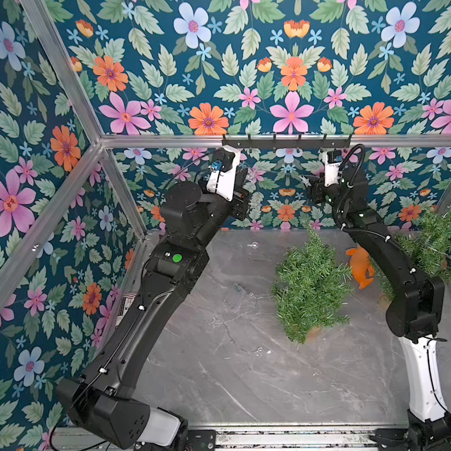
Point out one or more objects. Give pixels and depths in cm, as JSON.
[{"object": "aluminium frame struts", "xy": [106, 144], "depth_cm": 94.6}]
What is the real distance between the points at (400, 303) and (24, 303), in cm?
83.6
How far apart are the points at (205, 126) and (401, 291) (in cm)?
73.5
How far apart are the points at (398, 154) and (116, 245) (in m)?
1.040
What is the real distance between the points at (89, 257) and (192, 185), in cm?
65.1
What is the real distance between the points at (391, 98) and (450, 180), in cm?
40.5
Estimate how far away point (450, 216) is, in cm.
70.1
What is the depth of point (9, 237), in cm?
65.5
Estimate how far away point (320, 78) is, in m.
0.821
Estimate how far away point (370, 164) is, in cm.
104.0
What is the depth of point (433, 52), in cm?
77.5
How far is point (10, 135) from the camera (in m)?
0.656
